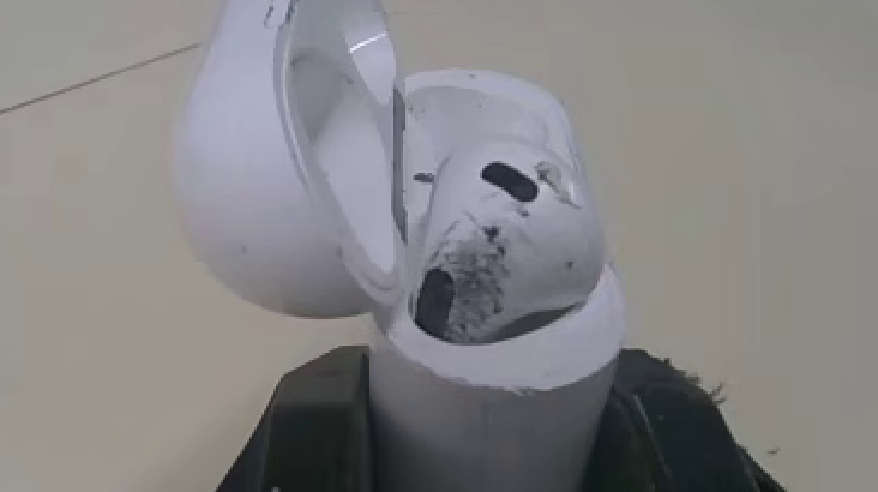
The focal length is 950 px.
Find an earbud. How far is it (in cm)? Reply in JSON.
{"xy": [509, 258], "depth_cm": 7.0}
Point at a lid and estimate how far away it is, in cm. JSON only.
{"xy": [286, 145], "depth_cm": 6.3}
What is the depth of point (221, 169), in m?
0.07
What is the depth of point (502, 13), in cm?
31.9
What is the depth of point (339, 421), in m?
0.07
